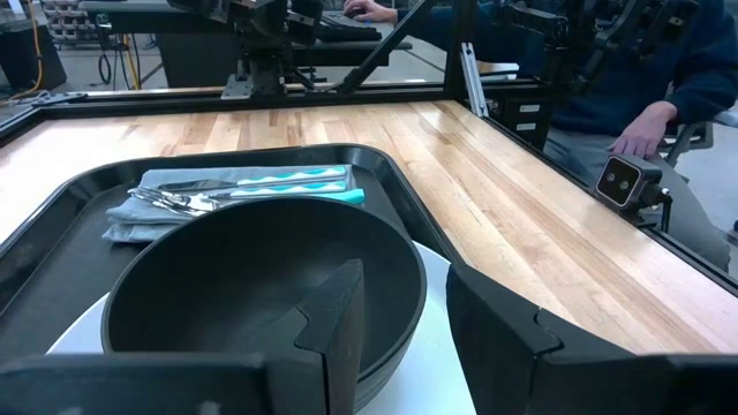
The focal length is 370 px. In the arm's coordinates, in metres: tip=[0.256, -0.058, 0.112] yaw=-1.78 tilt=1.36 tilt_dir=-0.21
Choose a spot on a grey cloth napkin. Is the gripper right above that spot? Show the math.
Grey cloth napkin: pixel (142, 220)
Spot straight below the gripper: below the picture
Error right in the picture ≈ -0.222 m
Error up in the picture ≈ 0.203 m
Picture right, in the arm's axes = (cos(yaw), sin(yaw)) = (cos(-1.78), sin(-1.78)) = (-0.208, -0.978)
Picture up, in the arm's axes = (-sin(yaw), cos(yaw)) = (0.978, -0.208)
Move = error right * picture right + error up * picture up = -0.222 * (-0.208, -0.978) + 0.203 * (0.978, -0.208) = (0.245, 0.175) m
Goal = tip + move = (0.256, -0.058) + (0.245, 0.175) = (0.501, 0.117) m
Length of the move = sqrt(0.245^2 + 0.175^2) = 0.301 m
Lined up (within 0.02 m)? 0.301 >= 0.02, so no
